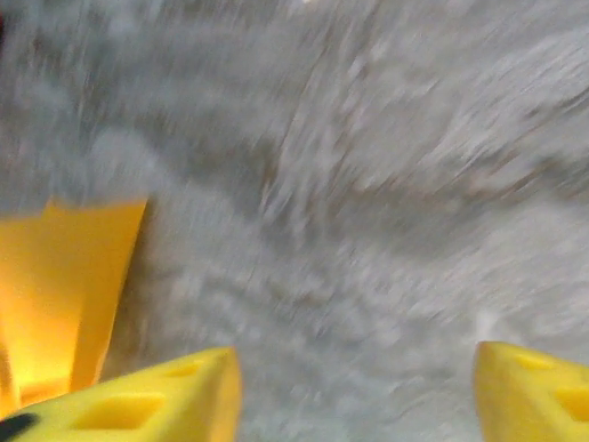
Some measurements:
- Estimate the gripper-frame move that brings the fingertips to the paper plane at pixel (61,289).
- Left by 16.8 centimeters, then down by 8.3 centimeters, then forward by 13.8 centimeters.
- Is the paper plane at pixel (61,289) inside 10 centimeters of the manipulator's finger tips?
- No.
